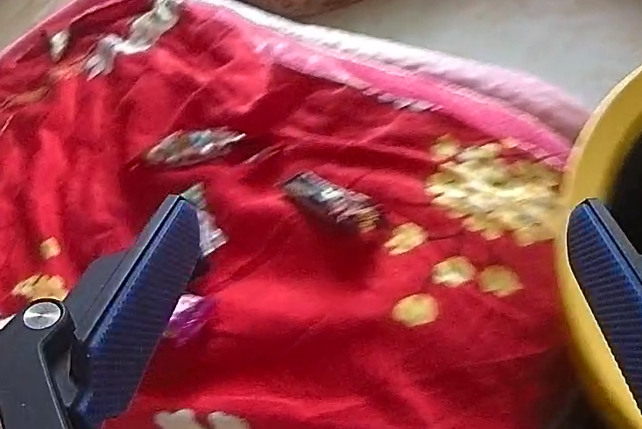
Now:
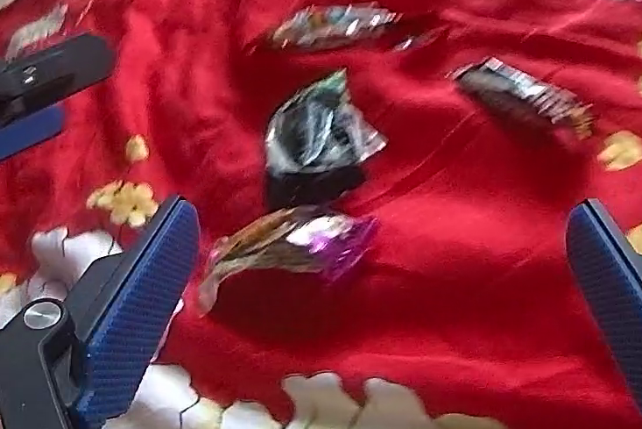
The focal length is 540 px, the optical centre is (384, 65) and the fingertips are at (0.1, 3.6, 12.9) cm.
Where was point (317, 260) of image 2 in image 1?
[173, 327]
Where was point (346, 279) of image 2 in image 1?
[194, 341]
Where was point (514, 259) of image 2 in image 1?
[311, 323]
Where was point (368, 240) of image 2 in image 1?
[208, 313]
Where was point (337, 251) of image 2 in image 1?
[185, 321]
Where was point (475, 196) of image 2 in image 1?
[289, 279]
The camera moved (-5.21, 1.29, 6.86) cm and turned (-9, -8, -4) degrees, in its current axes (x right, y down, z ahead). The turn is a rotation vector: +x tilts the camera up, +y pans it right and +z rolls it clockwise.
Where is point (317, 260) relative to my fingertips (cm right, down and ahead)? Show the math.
In image 1: (173, 327)
Lens distortion: too large to triangulate
Depth ≈ 17.9 cm
Right of the camera ≈ -2.3 cm
Down from the camera ≈ 6.8 cm
Offset = (right, down, depth) − fingertips = (-2.3, 6.8, 17.9) − (0.1, 3.6, 12.9) = (-2.4, 3.2, 5.0) cm
Between the fingers? no
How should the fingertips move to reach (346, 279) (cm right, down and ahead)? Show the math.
In image 1: (194, 341)
Lens distortion: too large to triangulate
Depth ≈ 18.5 cm
Right of the camera ≈ -1.4 cm
Down from the camera ≈ 7.8 cm
Offset = (right, down, depth) − fingertips = (-1.4, 7.8, 18.5) − (0.1, 3.6, 12.9) = (-1.5, 4.2, 5.6) cm
Between the fingers? no
